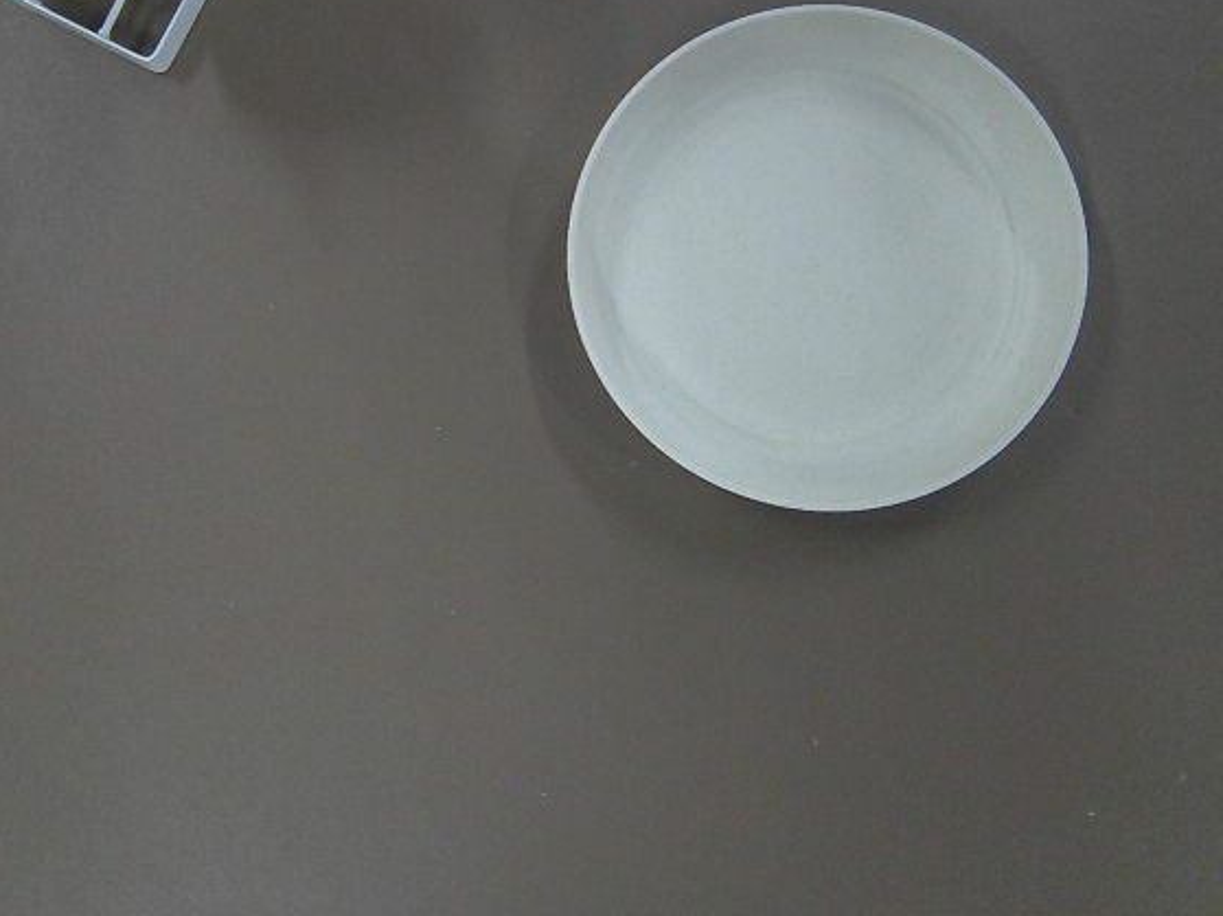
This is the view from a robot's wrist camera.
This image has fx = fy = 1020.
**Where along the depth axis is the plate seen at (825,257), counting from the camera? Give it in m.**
Looks like 0.419 metres.

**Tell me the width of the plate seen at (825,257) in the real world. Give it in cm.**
20.4 centimetres

